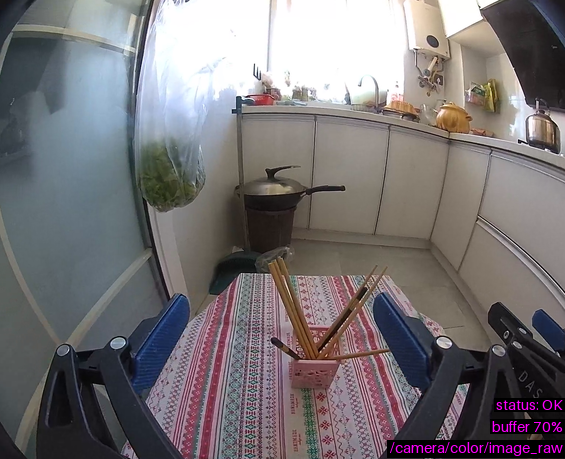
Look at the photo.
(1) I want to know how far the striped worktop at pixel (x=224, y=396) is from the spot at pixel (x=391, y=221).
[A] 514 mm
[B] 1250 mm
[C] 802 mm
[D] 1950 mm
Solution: [B]
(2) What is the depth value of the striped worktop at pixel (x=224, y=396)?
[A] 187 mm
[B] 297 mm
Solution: [B]
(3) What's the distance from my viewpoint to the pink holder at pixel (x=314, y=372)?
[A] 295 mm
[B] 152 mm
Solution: [A]
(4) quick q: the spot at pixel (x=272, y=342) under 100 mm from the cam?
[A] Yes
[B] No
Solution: [B]
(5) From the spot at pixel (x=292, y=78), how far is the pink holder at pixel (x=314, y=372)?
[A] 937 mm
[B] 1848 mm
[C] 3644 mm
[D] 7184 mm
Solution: [B]
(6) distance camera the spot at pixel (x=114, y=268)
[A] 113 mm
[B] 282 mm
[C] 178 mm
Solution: [B]
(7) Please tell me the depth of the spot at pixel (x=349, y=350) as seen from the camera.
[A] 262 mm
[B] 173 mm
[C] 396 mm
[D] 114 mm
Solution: [C]
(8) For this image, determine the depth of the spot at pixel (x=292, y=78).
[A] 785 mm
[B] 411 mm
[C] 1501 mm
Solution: [C]
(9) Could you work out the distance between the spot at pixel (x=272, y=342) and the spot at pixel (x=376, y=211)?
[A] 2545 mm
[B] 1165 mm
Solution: [B]
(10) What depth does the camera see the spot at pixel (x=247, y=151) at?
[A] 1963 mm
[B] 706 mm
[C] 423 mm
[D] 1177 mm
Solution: [D]
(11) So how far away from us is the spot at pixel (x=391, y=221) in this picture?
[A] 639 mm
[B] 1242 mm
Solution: [B]
